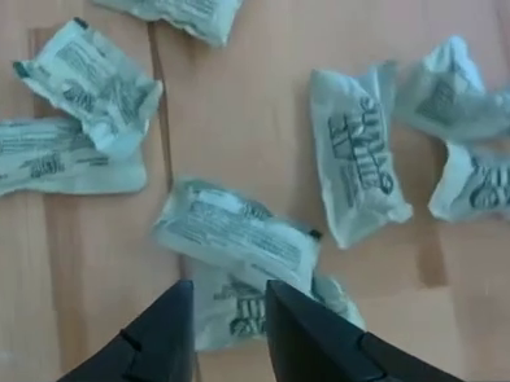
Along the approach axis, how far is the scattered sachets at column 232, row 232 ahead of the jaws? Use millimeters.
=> The scattered sachets at column 232, row 232: 25 millimeters.
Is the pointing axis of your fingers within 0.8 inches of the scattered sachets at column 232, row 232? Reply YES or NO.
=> YES
